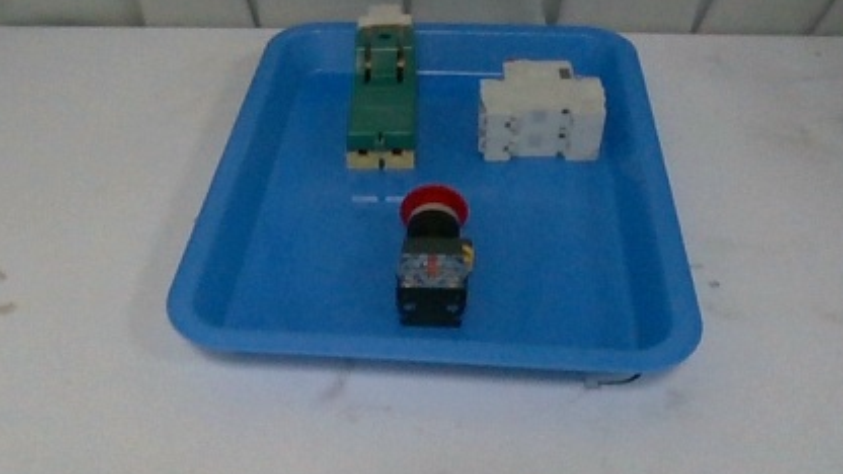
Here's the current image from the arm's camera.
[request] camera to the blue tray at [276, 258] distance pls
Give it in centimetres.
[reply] 47.2 centimetres
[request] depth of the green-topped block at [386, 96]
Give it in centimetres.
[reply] 52.9 centimetres
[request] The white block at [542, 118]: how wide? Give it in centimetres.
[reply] 7.7 centimetres
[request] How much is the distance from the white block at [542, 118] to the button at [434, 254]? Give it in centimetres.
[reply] 14.5 centimetres
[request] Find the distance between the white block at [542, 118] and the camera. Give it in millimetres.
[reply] 502 millimetres
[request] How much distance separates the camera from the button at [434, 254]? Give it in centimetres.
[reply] 42.1 centimetres
